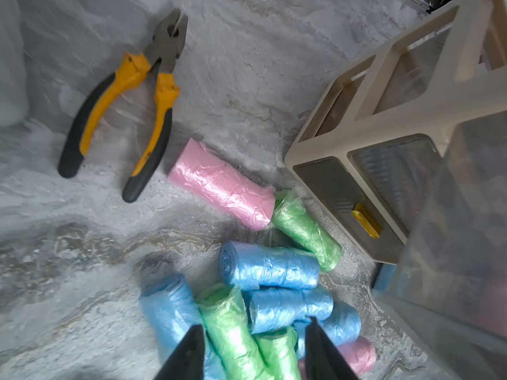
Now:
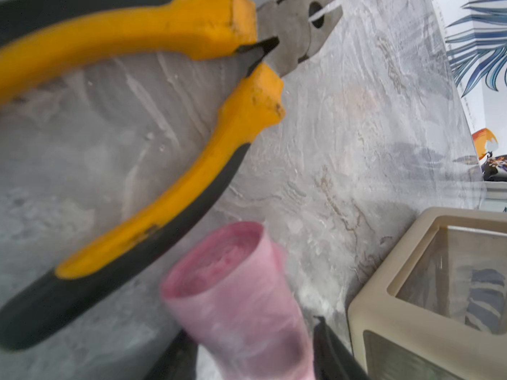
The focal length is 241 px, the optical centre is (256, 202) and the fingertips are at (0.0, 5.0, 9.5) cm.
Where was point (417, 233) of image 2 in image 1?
[323, 97]
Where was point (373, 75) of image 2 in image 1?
[238, 21]
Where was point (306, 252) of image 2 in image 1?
[238, 143]
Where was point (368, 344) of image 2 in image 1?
[301, 174]
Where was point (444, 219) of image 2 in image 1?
[344, 76]
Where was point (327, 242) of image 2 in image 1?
[251, 133]
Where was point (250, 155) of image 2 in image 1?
[179, 111]
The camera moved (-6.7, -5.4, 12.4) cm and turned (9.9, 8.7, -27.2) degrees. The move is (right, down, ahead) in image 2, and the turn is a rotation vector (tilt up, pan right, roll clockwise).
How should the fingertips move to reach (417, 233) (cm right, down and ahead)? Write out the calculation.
Match in image 1: (323, 97)
Lens distortion: small
Without the rotation = (323, 97) rotated by (-9.9, -8.7, 27.2) degrees = (311, 175)
Disparity in x = 311 - 417 = -106 px
Pixels from centre = 311 - 256 = 55 px
Depth = (focal length * move right - pixels from centre * move ahead) / disparity = (241 * (-6.7) - 55 * 12.4) / (-106) = (-1614.7 - 682) / (-106) = -2296.7 / (-106) = 21.7 cm
Right of the camera = (x - centre x) * depth / focal length = (417 - 256) * 21.7 / 241 = 14.5 cm
Down from the camera = (y - centre y) * depth / focal length = (233 - 202) * 21.7 / 241 = 2.8 cm
From the fingertips = (right, down, depth) - fingertips = (14.5, 2.8, 21.7) - (0.0, 5.0, 9.5) = (14.5, -2.2, 12.2) cm
Would the fingertips close on that exact spot? no
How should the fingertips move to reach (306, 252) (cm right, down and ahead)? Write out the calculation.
Match in image 1: (238, 143)
Lens distortion: small
Without the rotation = (238, 143) rotated by (-9.9, -8.7, 27.2) degrees = (222, 174)
Disparity in x = 222 - 306 = -84 px
Pixels from centre = 222 - 256 = -34 px
Depth = (focal length * move right - pixels from centre * move ahead) / disparity = (241 * (-6.7) - (-34) * 12.4) / (-84) = (-1614.7 - (-421.6)) / (-84) = -1193.1 / (-84) = 14.2 cm
Right of the camera ≈ 2.9 cm
Down from the camera ≈ 2.8 cm
From the fingertips = (right, down, depth) - fingertips = (2.9, 2.8, 14.2) - (0.0, 5.0, 9.5) = (2.9, -2.2, 4.7) cm
Would the fingertips close on that exact spot? no
